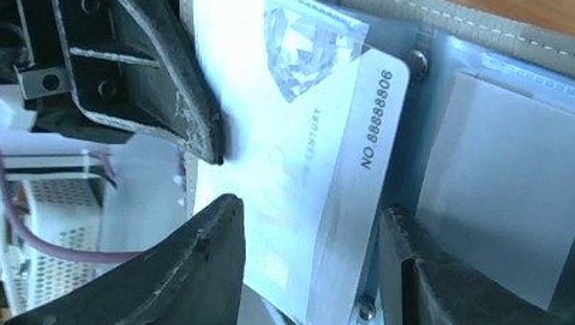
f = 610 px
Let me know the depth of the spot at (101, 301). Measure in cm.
8.5

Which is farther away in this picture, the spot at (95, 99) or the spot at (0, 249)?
spot at (0, 249)

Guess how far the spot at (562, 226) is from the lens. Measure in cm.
11.0

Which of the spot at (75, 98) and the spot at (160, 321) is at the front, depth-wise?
spot at (160, 321)

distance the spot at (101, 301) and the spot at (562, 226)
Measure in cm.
8.1

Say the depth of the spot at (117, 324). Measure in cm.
7.4

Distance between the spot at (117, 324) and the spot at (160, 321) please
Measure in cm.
0.7

